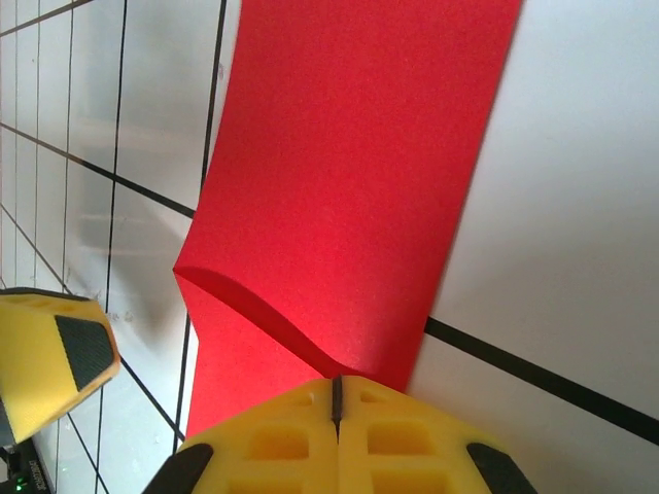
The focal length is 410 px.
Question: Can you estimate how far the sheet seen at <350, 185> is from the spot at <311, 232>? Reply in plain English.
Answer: 1.9 centimetres

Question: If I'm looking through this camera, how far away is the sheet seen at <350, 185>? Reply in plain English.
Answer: About 10.7 centimetres.

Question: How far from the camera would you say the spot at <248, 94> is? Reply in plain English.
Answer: About 13.7 centimetres.

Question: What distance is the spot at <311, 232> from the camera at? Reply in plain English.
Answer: 11.8 centimetres.

